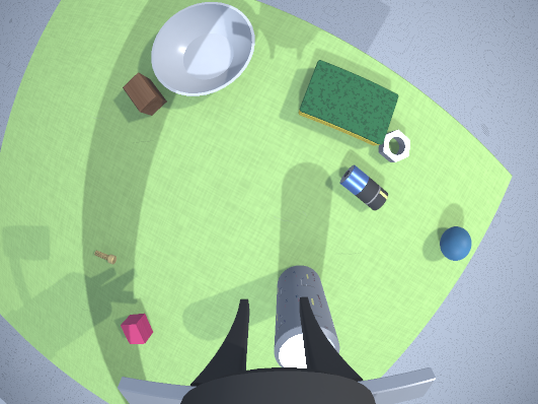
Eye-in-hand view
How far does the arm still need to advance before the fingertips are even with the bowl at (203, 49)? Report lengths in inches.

9.1 inches

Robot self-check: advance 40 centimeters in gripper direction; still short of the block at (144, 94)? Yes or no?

no

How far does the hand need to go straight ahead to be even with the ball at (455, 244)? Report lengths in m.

0.136 meters

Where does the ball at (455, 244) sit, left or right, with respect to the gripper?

right

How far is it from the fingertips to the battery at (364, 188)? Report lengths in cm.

19.3 centimeters

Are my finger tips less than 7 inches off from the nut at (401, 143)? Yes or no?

no

